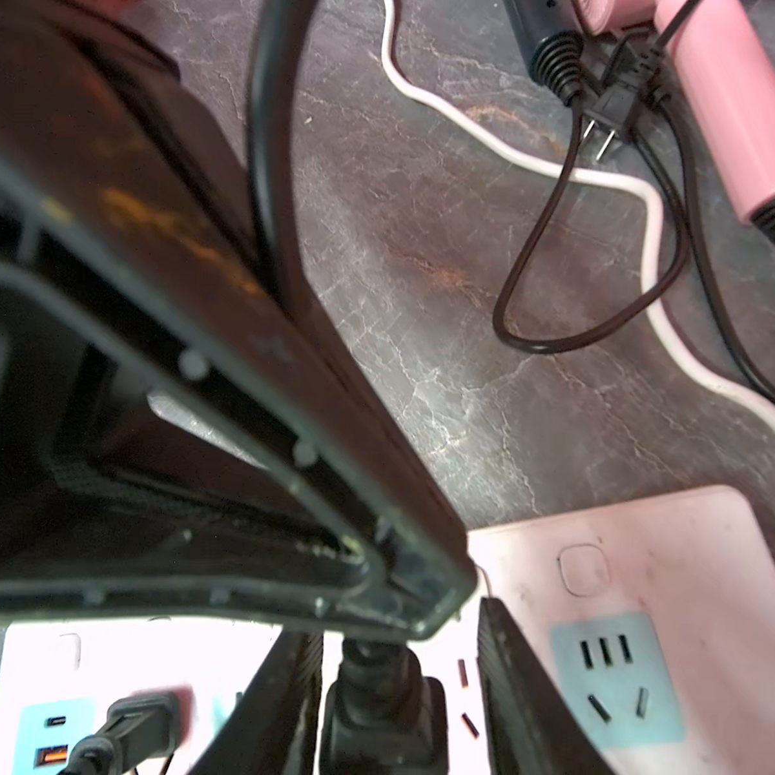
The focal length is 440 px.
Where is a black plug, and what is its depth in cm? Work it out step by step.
Position in the image: (378, 712)
Opposite edges: (326, 706), (445, 706)
Apparent span = 445 - 326 = 119 px
Real span ≈ 2.2 cm
Depth = focal length × real span / apparent span = 440 × 2.2 / 119 = 8.1 cm
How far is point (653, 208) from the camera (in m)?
0.20
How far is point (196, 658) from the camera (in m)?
0.17
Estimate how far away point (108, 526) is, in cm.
6.0
